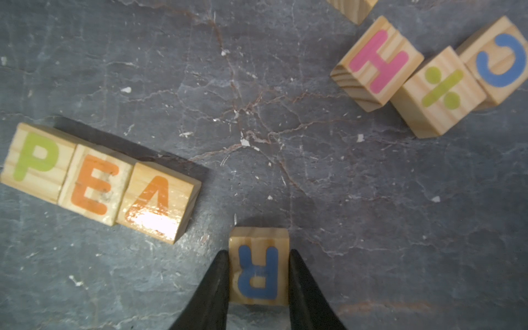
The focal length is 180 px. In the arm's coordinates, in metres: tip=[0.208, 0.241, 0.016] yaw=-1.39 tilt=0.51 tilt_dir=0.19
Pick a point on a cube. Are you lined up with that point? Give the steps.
Cube: at (98, 176)
Spot straight below the gripper: (260, 265)
Gap right in the image ≈ -0.080 m
Gap up in the image ≈ 0.042 m
Image right, in the arm's axes = (cos(yaw), sin(yaw)) = (cos(-1.39), sin(-1.39)) = (0.180, -0.984)
Image up, in the arm's axes = (-sin(yaw), cos(yaw)) = (0.984, 0.180)
Move = gap right · image right + gap up · image up = -0.080 · (0.180, -0.984) + 0.042 · (0.984, 0.180) = (0.027, 0.086) m
Goal = tip + move = (0.208, 0.241) + (0.027, 0.086) = (0.235, 0.327) m
Distance to move = √(0.027² + 0.086²) = 0.090 m
Lined up (within 0.02 m)? 0.090 ≥ 0.02, so no
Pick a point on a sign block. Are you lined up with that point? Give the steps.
Sign block: at (440, 94)
Spot straight below the gripper: (260, 265)
Gap right in the image ≈ 0.088 m
Gap up in the image ≈ 0.081 m
Image right, in the arm's axes = (cos(yaw), sin(yaw)) = (cos(-1.39), sin(-1.39)) = (0.180, -0.984)
Image up, in the arm's axes = (-sin(yaw), cos(yaw)) = (0.984, 0.180)
Move = gap right · image right + gap up · image up = 0.088 · (0.180, -0.984) + 0.081 · (0.984, 0.180) = (0.096, -0.072) m
Goal = tip + move = (0.208, 0.241) + (0.096, -0.072) = (0.304, 0.169) m
Distance to move = √(0.096² + (-0.072)²) = 0.120 m
Lined up (within 0.02 m)? 0.120 ≥ 0.02, so no
